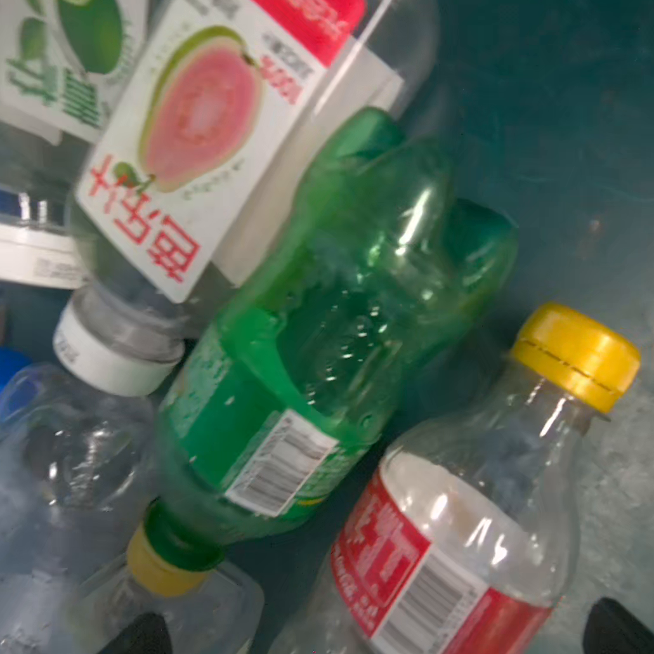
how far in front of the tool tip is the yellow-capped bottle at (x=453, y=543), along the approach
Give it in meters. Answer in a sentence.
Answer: The forward distance from the fingertips along the gripper's axis to the yellow-capped bottle at (x=453, y=543) is 0.016 m.
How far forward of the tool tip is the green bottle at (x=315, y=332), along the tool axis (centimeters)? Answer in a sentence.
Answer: The forward offset of the green bottle at (x=315, y=332) from the gripper's fingertips along the gripper's pointing direction is 4.0 cm.
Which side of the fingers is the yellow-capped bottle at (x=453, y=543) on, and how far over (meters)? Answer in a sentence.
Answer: I need to move sideways to line up with the yellow-capped bottle at (x=453, y=543), and the move is 0.022 m right.
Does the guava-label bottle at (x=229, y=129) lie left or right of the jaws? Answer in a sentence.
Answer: Relative to the end effector, the guava-label bottle at (x=229, y=129) falls on the left.
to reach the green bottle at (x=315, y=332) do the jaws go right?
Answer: no
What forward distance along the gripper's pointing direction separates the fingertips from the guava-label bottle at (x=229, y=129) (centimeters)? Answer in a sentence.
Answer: Ignoring sideways offset, the guava-label bottle at (x=229, y=129) is ahead of the fingertips along the gripper's axis by 7.4 cm.
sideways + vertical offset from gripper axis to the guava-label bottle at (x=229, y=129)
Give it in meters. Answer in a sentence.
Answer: Aligning the claw with the guava-label bottle at (x=229, y=129) in the gripper's frame takes 0.037 m left and 0.092 m up.
